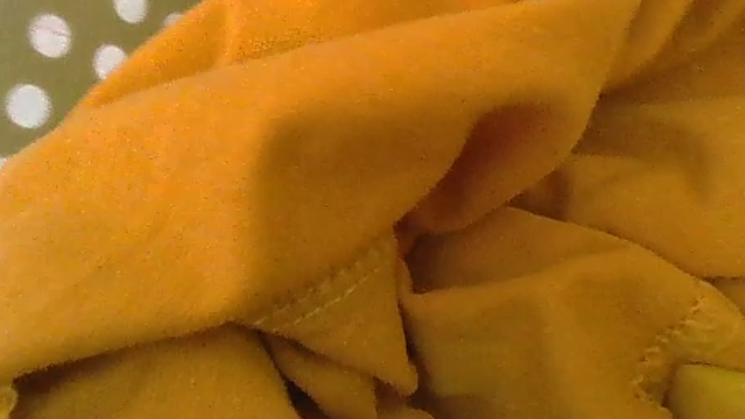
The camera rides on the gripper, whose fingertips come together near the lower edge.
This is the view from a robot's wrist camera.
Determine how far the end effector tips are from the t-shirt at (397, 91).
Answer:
48 millimeters
